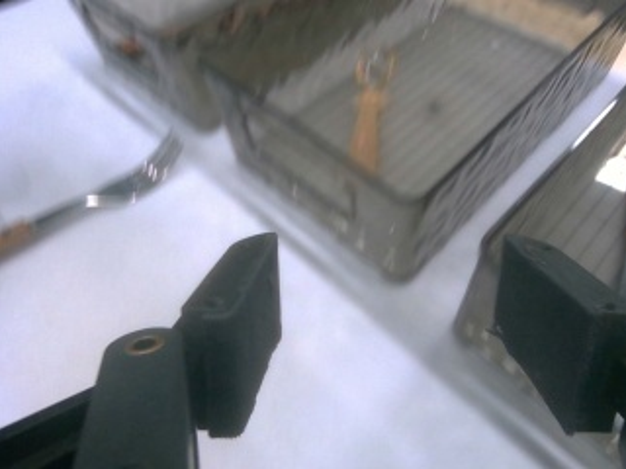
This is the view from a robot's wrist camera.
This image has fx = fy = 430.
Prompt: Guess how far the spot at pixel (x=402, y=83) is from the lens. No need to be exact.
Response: 13 inches.

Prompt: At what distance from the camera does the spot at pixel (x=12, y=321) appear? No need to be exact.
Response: The depth is 10 inches.

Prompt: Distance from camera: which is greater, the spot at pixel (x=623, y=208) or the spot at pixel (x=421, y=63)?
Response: The spot at pixel (x=421, y=63) is farther.

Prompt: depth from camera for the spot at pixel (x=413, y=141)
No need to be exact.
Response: The camera is 11 inches from the spot at pixel (x=413, y=141).

